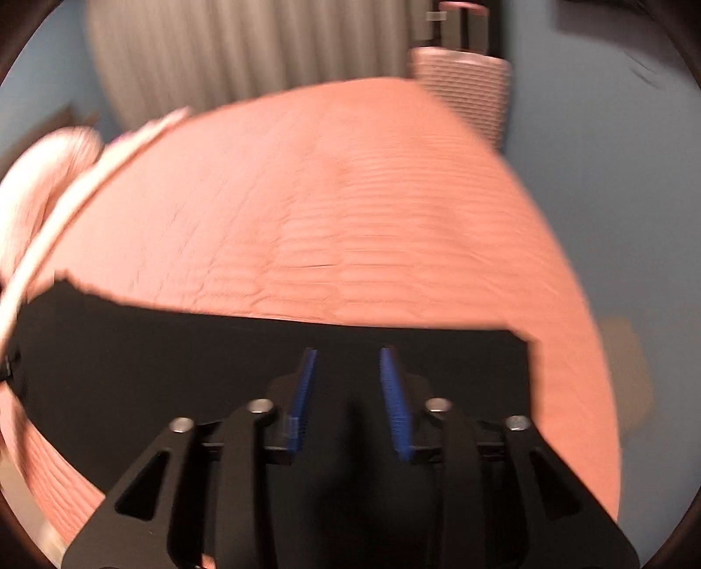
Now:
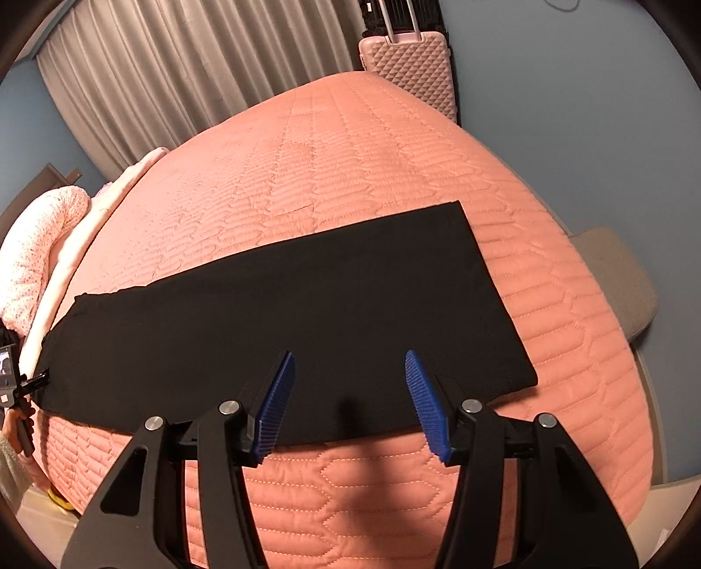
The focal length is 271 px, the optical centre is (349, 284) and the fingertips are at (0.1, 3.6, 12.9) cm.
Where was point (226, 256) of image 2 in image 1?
[211, 311]
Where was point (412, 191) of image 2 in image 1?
[467, 286]
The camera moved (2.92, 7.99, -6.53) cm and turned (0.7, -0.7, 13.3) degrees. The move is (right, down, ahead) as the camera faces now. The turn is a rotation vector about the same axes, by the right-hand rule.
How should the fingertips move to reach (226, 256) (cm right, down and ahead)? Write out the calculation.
Same point in image 1: (211, 311)
Lens distortion: too large to triangulate
Depth by eye ≈ 26.5 cm
Right of the camera ≈ -13.0 cm
Down from the camera ≈ -3.0 cm
From the fingertips = (right, down, depth) - fingertips = (-13.0, -3.0, 26.5) - (0.1, 3.6, 12.9) = (-13.1, -6.6, 13.6) cm
Between the fingers? no
